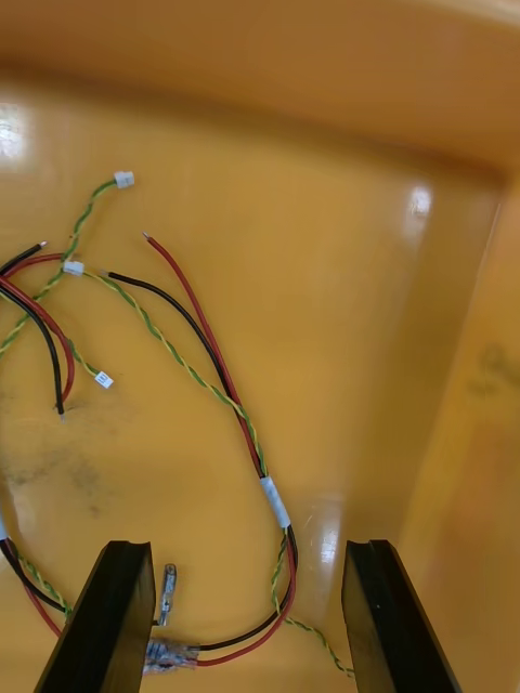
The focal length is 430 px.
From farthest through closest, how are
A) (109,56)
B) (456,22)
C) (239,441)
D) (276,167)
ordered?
(239,441)
(276,167)
(109,56)
(456,22)

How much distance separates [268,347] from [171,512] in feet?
0.25

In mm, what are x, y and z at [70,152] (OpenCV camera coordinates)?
(-57, -62, 135)

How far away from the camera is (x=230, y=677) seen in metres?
0.19

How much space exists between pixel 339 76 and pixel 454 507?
144 millimetres

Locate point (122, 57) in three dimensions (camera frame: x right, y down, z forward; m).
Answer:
(-0.035, -0.080, 0.117)

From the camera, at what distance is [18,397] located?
151mm

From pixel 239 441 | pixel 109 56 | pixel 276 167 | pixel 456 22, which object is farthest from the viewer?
pixel 239 441

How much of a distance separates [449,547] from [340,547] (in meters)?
0.04

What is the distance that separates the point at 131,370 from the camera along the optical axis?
0.15 meters

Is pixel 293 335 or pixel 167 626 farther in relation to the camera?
pixel 167 626

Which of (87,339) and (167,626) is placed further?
(167,626)

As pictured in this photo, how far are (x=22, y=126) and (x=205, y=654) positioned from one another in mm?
216

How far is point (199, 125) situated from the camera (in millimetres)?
136

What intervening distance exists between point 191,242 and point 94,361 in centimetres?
5.4

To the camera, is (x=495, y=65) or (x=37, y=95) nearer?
(x=495, y=65)

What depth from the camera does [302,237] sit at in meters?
0.15

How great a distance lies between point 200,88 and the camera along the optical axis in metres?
0.13

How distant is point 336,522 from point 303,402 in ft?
0.18

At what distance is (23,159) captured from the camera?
0.13m

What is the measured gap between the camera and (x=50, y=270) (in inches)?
5.59

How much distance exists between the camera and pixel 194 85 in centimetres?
12.6

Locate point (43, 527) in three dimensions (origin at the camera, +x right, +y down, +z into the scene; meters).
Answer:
(-0.080, 0.070, 0.164)
